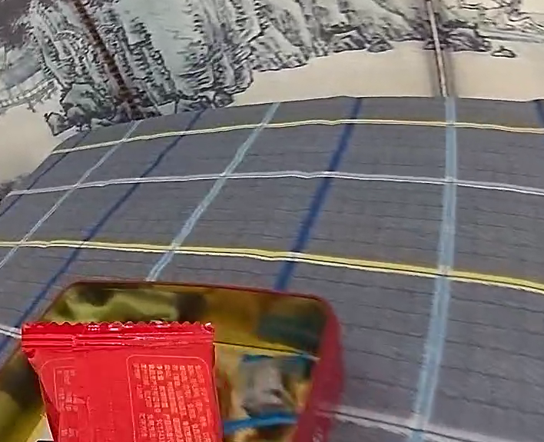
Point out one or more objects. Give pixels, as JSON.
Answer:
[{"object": "open gold tin", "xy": [24, 380]}]

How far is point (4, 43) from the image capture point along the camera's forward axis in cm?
72.7

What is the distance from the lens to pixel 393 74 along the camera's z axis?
0.637 metres

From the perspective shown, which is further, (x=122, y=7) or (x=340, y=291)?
(x=122, y=7)

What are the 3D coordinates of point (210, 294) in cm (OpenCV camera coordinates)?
(-3.3, 3.9, 25.0)

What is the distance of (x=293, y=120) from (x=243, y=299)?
32.2 cm

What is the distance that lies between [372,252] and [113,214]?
26.1 cm

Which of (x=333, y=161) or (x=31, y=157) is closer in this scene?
(x=333, y=161)

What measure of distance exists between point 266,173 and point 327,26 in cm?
30.6

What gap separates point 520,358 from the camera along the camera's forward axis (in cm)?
22.6

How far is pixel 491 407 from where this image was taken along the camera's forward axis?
0.682ft

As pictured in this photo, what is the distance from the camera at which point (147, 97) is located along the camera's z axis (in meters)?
0.760

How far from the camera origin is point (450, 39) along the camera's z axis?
57.9cm

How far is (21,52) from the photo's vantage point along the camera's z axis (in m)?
0.738

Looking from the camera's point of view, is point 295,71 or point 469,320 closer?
point 469,320

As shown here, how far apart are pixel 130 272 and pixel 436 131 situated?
0.316 metres

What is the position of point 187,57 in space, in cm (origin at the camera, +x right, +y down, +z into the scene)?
(-11.5, -25.8, 70.1)

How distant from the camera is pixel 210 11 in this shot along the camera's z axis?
2.114 ft
